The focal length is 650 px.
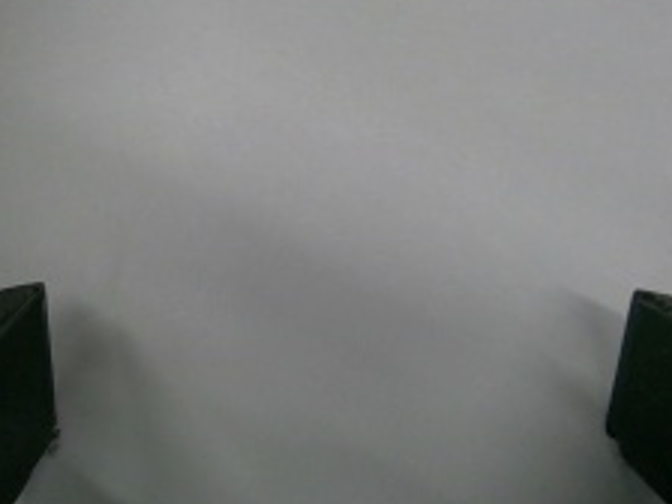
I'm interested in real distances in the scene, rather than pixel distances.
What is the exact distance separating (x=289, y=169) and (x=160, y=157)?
0.095 ft

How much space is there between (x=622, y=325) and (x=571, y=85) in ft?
0.172

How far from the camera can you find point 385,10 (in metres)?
0.151

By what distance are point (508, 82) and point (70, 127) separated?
3.87 inches

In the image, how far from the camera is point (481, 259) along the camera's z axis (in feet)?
0.454

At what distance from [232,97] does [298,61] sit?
0.017 metres

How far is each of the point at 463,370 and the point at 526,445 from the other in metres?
0.018

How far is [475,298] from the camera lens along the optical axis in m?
0.136

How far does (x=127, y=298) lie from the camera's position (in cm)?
13.4

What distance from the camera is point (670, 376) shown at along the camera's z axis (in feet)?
0.296

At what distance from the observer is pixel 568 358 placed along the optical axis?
134 millimetres

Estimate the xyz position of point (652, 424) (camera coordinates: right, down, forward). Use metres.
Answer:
(0.044, 0.024, 0.095)

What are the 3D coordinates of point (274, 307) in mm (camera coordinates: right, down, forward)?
(-13, 12, 134)

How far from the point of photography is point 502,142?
145 millimetres

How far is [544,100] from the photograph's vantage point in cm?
14.7

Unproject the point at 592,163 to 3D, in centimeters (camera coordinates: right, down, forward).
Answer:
(5.3, -1.9, 14.4)

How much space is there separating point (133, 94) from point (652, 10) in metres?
0.119

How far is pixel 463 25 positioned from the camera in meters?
0.150
